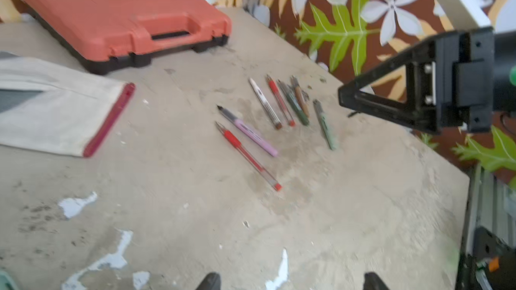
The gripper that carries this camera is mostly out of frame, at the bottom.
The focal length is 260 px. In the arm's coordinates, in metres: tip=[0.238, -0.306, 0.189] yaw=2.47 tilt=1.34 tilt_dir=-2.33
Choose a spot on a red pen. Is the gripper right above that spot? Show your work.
Red pen: pixel (225, 131)
Going straight down, the gripper lands: below the image
Offset right in the image ≈ -0.045 m
Offset up in the image ≈ 0.256 m
Image right, in the arm's axes = (cos(yaw), sin(yaw)) = (cos(2.47), sin(2.47)) = (-0.783, 0.622)
Image up, in the arm's axes = (-sin(yaw), cos(yaw)) = (-0.622, -0.783)
Move = offset right × image right + offset up × image up = -0.045 × (-0.783, 0.622) + 0.256 × (-0.622, -0.783) = (-0.124, -0.228) m
New position = tip + move = (0.238, -0.306) + (-0.124, -0.228) = (0.114, -0.534) m
Length of the move = √((-0.124)² + (-0.228)²) = 0.260 m
Lined up (within 0.02 m)? 0.260 ≥ 0.02, so no
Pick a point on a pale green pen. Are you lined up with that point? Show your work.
Pale green pen: pixel (317, 104)
Going straight down, the gripper lands: below the image
Offset right in the image ≈ 0.111 m
Offset up in the image ≈ 0.396 m
Image right, in the arm's axes = (cos(yaw), sin(yaw)) = (cos(2.47), sin(2.47)) = (-0.783, 0.622)
Image up, in the arm's axes = (-sin(yaw), cos(yaw)) = (-0.622, -0.783)
Move = offset right × image right + offset up × image up = 0.111 × (-0.783, 0.622) + 0.396 × (-0.622, -0.783) = (-0.333, -0.241) m
New position = tip + move = (0.238, -0.306) + (-0.333, -0.241) = (-0.095, -0.547) m
Length of the move = √((-0.333)² + (-0.241)²) = 0.411 m
Lined up (within 0.02 m)? 0.411 ≥ 0.02, so no
